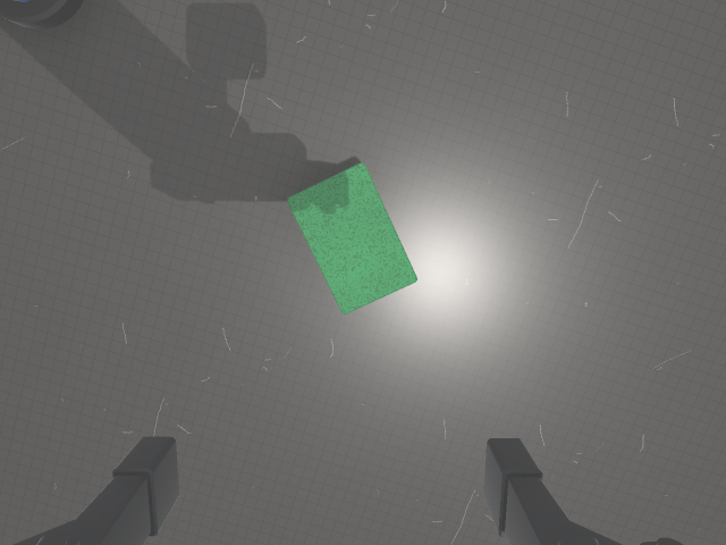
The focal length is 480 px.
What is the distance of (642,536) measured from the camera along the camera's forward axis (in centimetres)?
48.8

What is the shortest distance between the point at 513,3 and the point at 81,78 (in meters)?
0.368

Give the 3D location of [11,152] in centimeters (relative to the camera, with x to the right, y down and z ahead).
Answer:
(-30.5, -10.4, 42.1)

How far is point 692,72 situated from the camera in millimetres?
412

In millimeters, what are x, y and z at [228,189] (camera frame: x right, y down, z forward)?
(-118, -73, 427)

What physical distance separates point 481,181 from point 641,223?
5.88 inches

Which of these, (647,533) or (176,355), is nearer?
(176,355)

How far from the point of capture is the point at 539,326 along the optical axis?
450 mm

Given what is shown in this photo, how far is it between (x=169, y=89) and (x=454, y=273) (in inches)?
11.58

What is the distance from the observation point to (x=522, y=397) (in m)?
0.462

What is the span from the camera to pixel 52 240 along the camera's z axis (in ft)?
1.424

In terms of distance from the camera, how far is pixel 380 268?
1.332 ft

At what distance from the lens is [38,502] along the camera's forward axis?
1.568 ft

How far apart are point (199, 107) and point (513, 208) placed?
287 mm

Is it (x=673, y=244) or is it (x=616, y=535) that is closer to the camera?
(x=673, y=244)

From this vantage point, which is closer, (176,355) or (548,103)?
(548,103)

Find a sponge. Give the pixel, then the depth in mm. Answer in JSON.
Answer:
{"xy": [352, 239], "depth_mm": 402}

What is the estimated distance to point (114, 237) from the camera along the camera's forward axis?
434 millimetres
